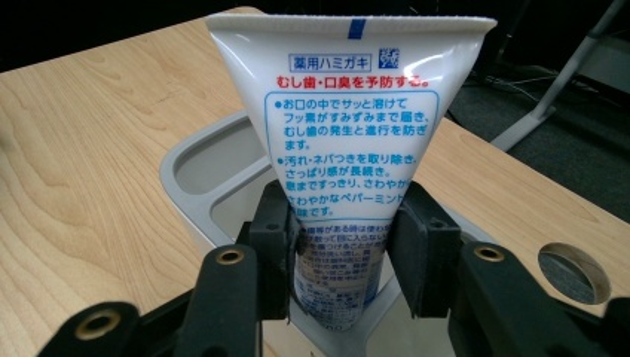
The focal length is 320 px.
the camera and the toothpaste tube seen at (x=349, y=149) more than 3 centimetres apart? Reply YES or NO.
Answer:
YES
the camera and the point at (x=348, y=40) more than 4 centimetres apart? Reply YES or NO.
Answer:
YES
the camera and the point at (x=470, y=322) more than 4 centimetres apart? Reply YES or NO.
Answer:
YES
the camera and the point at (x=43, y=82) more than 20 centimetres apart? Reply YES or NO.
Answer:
YES
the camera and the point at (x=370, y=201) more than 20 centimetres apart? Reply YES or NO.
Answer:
NO
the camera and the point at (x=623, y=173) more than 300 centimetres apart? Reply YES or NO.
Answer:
NO
